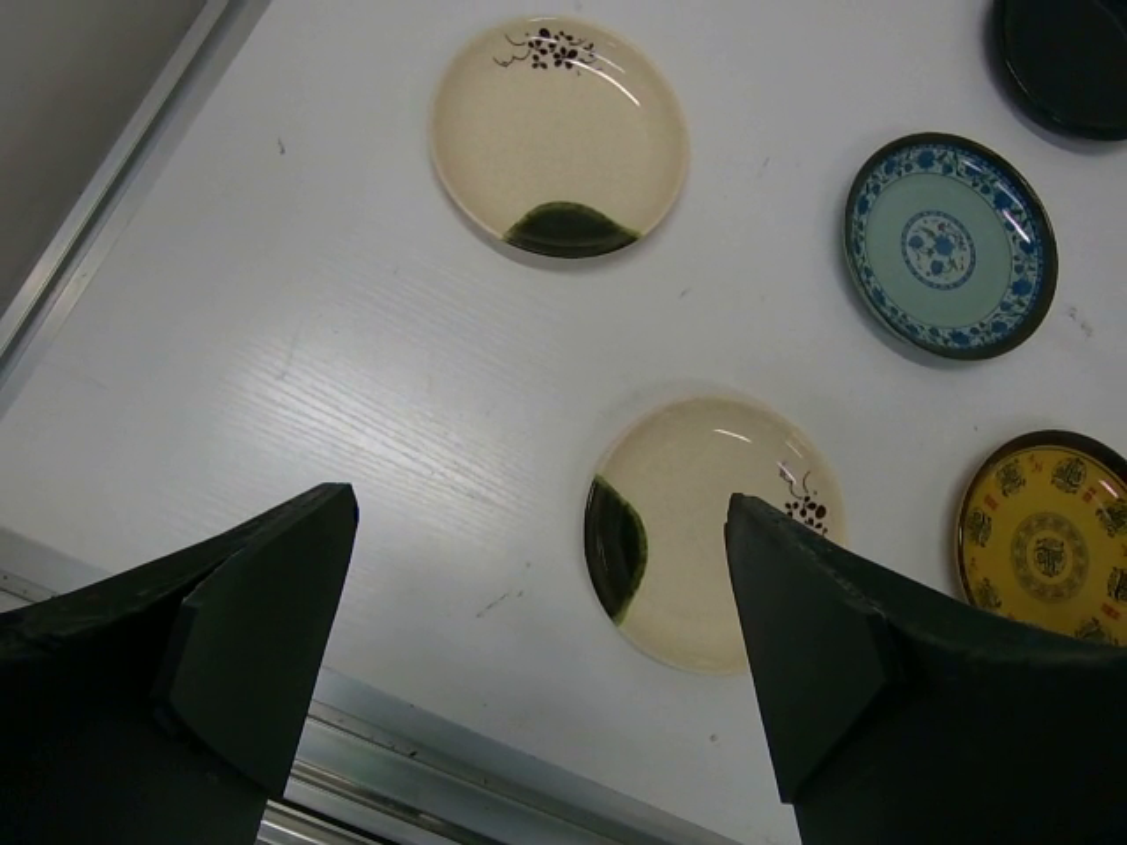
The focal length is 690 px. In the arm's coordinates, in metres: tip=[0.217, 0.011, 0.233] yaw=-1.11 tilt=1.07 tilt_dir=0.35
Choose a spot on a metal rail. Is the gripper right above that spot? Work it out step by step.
Metal rail: pixel (423, 793)
Spot straight below the gripper: (473, 533)
Error right in the picture ~ -0.022 m
Error up in the picture ~ -0.133 m
Picture right, in the arm's axes = (cos(yaw), sin(yaw)) = (cos(-1.11), sin(-1.11)) = (0.445, -0.896)
Picture up, in the arm's axes = (-sin(yaw), cos(yaw)) = (0.896, 0.445)
Move = error right * picture right + error up * picture up = -0.022 * (0.445, -0.896) + (-0.133) * (0.896, 0.445) = (-0.129, -0.039) m
New position = tip + move = (0.217, 0.011) + (-0.129, -0.039) = (0.088, -0.028) m
Distance to move = sqrt((-0.129)**2 + (-0.039)**2) = 0.135 m
Lined up (within 0.02 m)? 0.135 >= 0.02, so no
